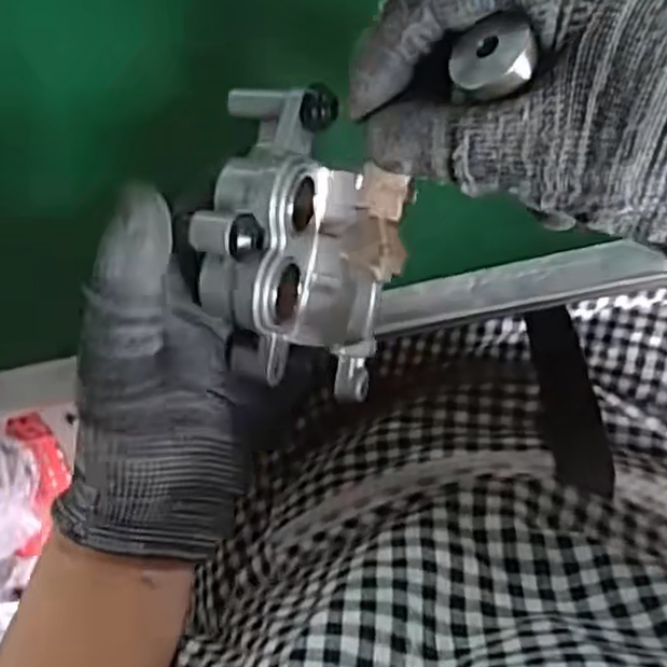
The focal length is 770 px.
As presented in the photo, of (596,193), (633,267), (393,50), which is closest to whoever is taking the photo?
(596,193)

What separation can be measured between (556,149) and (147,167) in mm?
215

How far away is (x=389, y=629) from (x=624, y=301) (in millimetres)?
299

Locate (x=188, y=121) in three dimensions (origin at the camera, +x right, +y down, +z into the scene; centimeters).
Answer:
(-6.8, -10.0, 35.3)

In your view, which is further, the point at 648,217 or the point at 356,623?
the point at 356,623

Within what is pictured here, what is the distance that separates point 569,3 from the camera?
190mm

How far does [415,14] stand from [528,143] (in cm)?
4.9

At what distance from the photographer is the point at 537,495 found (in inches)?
12.18

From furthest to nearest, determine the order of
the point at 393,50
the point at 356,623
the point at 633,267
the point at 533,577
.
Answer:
the point at 633,267, the point at 533,577, the point at 356,623, the point at 393,50

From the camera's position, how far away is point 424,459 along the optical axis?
37.4cm

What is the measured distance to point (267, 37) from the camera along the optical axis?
349mm

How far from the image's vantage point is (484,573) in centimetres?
27.4

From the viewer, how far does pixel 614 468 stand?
354 mm

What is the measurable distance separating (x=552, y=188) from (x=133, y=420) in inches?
5.68

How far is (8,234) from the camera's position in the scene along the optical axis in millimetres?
371

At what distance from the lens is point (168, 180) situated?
349 millimetres

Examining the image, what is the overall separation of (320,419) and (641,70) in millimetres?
303

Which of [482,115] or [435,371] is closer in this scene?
[482,115]

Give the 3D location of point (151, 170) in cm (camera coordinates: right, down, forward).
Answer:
(-8.6, -7.7, 35.4)

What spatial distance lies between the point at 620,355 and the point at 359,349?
243mm

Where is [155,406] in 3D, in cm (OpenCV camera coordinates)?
(-5.9, 2.4, 25.3)

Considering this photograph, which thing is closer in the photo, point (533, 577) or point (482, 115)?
point (482, 115)

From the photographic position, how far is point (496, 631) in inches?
9.94
